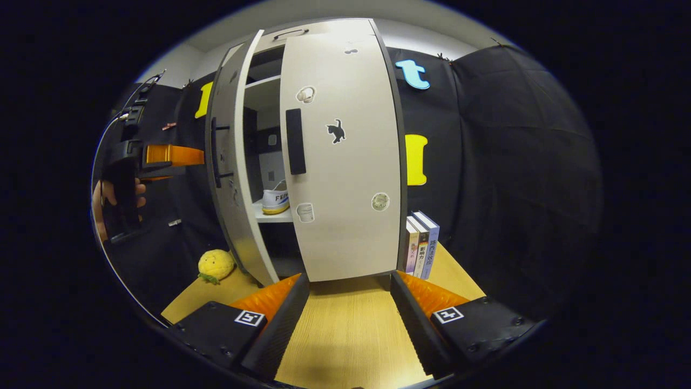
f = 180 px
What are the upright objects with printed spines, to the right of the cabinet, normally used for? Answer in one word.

Reading

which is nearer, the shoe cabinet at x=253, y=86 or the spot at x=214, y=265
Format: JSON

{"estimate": "shoe cabinet"}

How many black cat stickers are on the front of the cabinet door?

There is one black cat sticker on the door.

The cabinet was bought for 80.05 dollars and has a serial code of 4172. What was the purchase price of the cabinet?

The cabinet was bought for 80.05 dollars.

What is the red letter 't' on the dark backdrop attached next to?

The letter 't' is light blue, and it's beside the cabinet.

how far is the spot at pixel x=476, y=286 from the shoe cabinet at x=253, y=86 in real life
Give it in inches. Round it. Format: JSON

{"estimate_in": 41}

